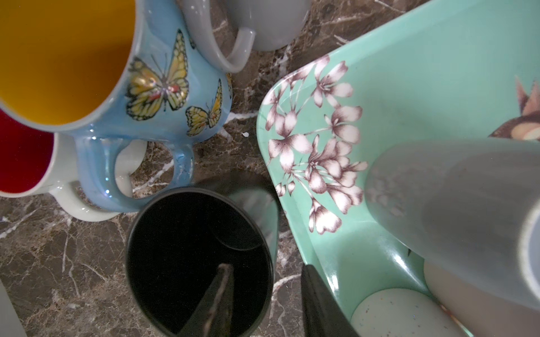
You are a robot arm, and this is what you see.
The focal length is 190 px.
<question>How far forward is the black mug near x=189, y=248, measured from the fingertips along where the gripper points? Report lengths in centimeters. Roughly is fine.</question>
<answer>roughly 4cm</answer>
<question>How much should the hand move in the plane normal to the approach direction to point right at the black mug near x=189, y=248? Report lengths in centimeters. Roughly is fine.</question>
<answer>left: 6cm, down: 3cm</answer>
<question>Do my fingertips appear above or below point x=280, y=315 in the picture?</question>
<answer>above</answer>
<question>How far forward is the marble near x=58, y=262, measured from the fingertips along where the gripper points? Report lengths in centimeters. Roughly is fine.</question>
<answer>roughly 9cm</answer>
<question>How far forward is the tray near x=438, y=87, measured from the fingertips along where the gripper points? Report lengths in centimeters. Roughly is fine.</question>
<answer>roughly 11cm</answer>
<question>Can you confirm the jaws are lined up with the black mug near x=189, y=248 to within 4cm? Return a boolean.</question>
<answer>false</answer>
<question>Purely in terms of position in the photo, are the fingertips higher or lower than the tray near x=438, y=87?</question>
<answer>lower</answer>
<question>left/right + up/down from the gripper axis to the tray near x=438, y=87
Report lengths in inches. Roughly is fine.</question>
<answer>right: 6in, up: 3in</answer>
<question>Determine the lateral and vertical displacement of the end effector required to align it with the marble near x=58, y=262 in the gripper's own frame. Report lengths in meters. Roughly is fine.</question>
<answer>left: 0.25m, down: 0.11m</answer>
